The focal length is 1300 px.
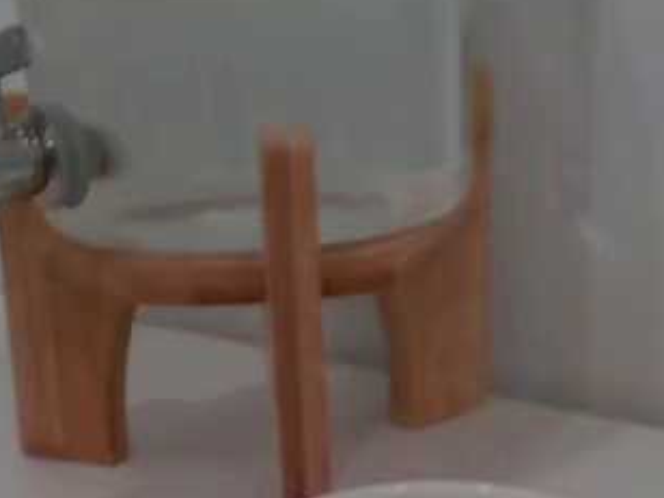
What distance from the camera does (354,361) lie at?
60.6 cm

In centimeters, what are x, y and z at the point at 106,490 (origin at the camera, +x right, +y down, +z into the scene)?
(-8.4, 9.1, 48.7)

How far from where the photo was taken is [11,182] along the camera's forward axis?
40.5 cm

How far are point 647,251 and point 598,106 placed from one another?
59mm

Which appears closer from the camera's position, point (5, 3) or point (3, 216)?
point (3, 216)

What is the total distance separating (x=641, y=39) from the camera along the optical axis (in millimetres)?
489

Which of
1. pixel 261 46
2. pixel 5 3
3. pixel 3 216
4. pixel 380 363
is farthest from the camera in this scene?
pixel 5 3

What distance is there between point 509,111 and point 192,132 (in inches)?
6.41

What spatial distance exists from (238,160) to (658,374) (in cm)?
20.8

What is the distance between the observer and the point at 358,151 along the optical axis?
0.419 metres

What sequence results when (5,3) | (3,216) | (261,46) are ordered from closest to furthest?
(261,46) < (3,216) < (5,3)

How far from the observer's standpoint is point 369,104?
41.7 centimetres

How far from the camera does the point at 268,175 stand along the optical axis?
0.368 meters

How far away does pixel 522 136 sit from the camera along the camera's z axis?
525mm

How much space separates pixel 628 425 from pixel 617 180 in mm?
100

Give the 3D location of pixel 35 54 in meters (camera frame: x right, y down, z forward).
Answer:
(-0.093, -0.061, 0.415)

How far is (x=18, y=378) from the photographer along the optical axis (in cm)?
51.6

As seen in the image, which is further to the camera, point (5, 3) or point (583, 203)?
point (5, 3)

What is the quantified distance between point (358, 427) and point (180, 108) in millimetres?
184

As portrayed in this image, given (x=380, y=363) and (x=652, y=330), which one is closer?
(x=652, y=330)

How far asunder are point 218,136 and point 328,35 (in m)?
0.046

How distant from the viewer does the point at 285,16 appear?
0.402m

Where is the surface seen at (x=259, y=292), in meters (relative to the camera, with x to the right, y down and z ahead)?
(-0.021, 0.013, 0.387)
